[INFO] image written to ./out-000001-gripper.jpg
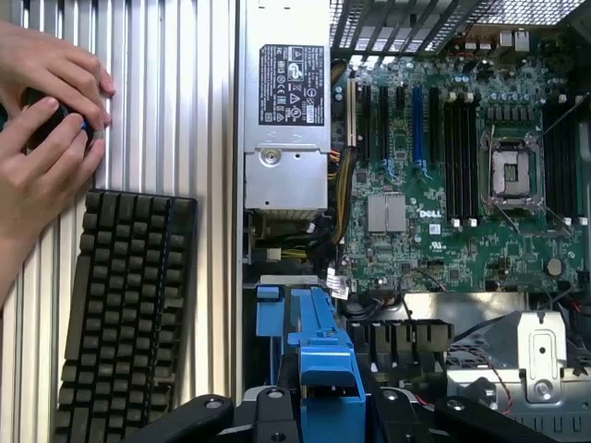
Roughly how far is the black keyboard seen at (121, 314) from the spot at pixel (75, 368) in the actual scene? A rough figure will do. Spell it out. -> eight centimetres
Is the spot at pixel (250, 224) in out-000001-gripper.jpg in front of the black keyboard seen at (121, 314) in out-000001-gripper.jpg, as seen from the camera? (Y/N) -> Y
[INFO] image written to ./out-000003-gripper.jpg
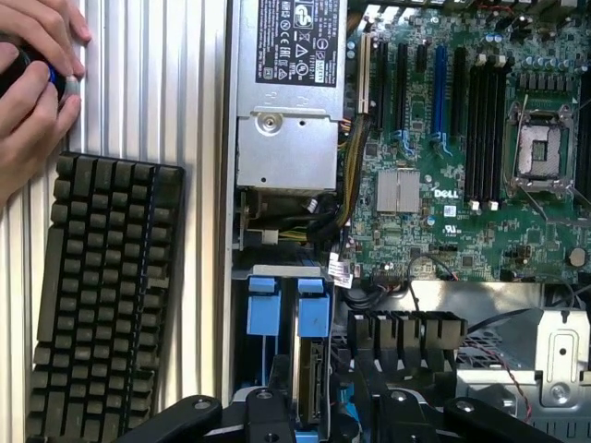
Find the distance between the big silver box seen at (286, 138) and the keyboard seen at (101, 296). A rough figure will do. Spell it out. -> twenty-six centimetres
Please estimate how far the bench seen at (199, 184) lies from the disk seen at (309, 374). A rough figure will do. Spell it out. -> twenty-three centimetres
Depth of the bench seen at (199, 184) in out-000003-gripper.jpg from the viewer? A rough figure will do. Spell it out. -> thirty-nine centimetres
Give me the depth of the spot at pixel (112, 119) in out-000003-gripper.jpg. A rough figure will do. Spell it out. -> thirty-nine centimetres
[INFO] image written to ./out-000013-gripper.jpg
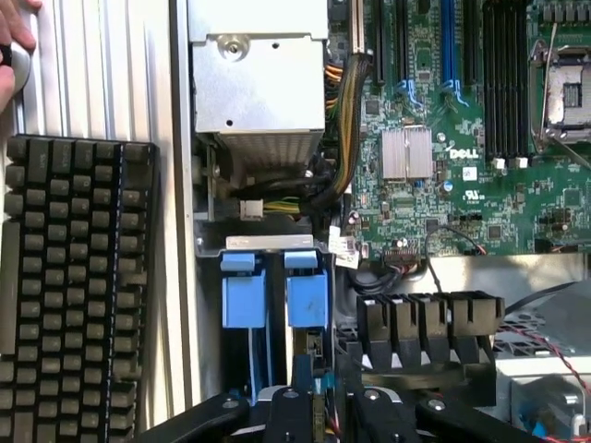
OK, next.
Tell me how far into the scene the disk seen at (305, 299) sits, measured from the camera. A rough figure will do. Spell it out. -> nineteen centimetres
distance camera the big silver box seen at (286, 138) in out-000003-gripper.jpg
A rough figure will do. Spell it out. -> twenty-three centimetres
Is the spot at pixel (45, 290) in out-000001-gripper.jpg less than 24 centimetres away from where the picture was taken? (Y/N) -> N
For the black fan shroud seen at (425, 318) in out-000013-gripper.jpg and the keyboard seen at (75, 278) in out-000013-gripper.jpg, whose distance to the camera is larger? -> the keyboard
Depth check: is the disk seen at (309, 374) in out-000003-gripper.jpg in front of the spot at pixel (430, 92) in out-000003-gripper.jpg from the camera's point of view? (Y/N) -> Y
